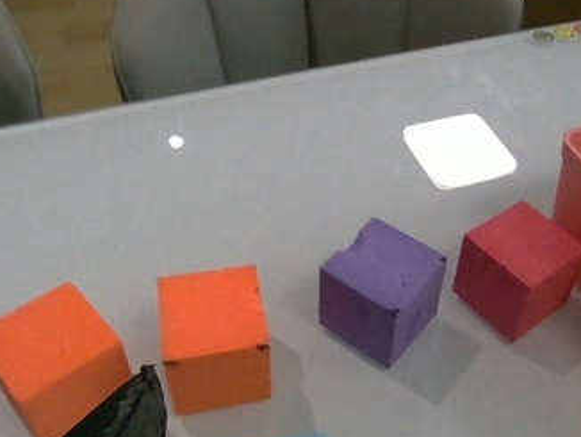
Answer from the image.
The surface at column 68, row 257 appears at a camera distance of 538 millimetres.
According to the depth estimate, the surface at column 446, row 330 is 487 millimetres from the camera.
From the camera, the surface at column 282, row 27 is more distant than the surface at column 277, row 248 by 358 millimetres.
